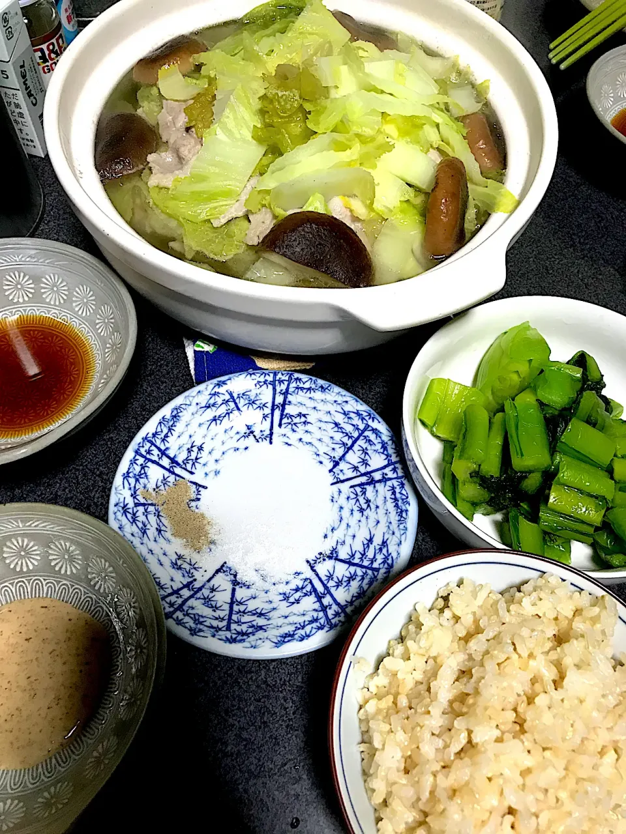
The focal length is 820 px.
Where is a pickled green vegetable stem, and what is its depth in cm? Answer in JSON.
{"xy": [527, 434], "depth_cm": 43.1}
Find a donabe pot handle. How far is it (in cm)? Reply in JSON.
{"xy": [431, 290], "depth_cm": 39.3}
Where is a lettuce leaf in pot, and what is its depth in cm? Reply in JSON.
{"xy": [217, 164], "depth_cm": 44.3}
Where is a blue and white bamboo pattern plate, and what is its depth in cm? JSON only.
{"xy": [206, 465], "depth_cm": 47.0}
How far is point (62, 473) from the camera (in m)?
0.481
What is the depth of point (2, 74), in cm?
54.1
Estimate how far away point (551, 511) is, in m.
0.421
